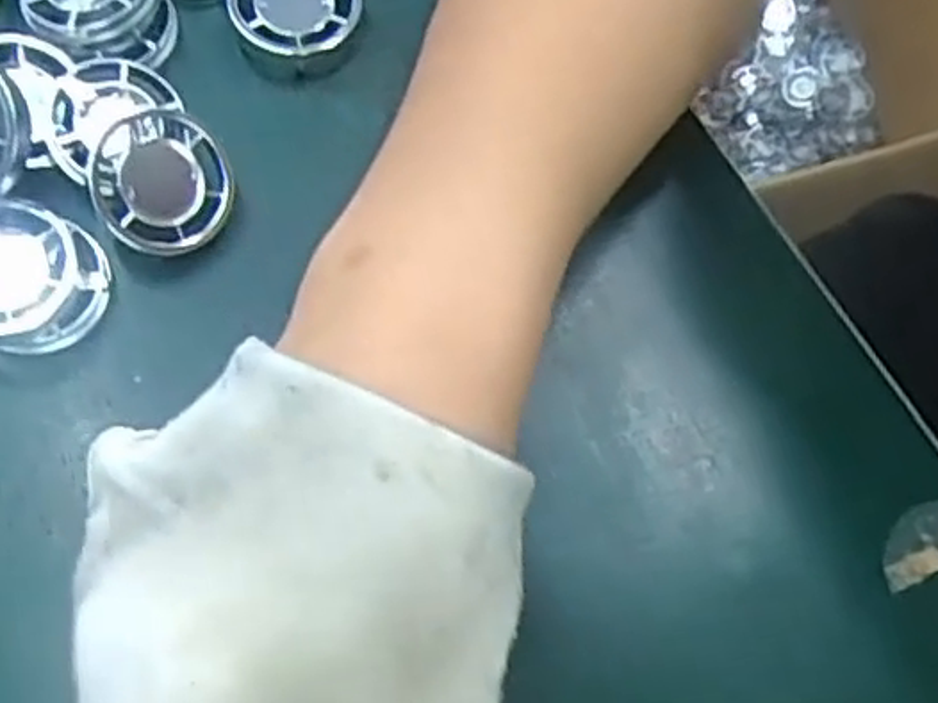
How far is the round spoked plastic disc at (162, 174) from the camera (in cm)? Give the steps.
Edge pixels: (162, 107), (162, 259)
Real span ≈ 4.1 cm
Span in the image = 259 - 107 = 152 px
Focal length ≈ 1120 px
Distance = focal length · real span / span in the image = 1120 · 4.1 / 152 = 30.2 cm
